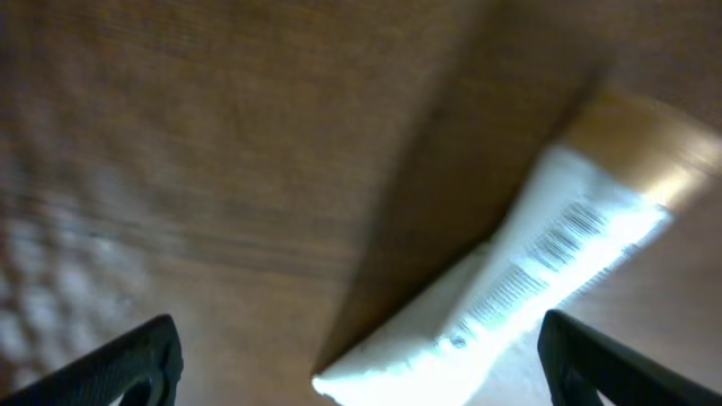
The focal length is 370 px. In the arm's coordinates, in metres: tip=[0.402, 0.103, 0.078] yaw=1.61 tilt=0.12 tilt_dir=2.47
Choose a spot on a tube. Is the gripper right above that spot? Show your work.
Tube: at (630, 164)
Spot straight below the gripper: (346, 208)
Error right in the picture ≈ 0.097 m
Error up in the picture ≈ 0.034 m
Picture right, in the arm's axes = (cos(yaw), sin(yaw)) = (cos(1.61), sin(1.61)) = (-0.039, 0.999)
Picture up, in the arm's axes = (-sin(yaw), cos(yaw)) = (-0.999, -0.039)
Move = error right * picture right + error up * picture up = 0.097 * (-0.039, 0.999) + 0.034 * (-0.999, -0.039) = (-0.038, 0.096) m
Goal = tip + move = (0.402, 0.103) + (-0.038, 0.096) = (0.364, 0.199) m
Length of the move = sqrt((-0.038)^2 + 0.096^2) = 0.103 m
Lined up (within 0.02 m)? 0.103 >= 0.02, so no
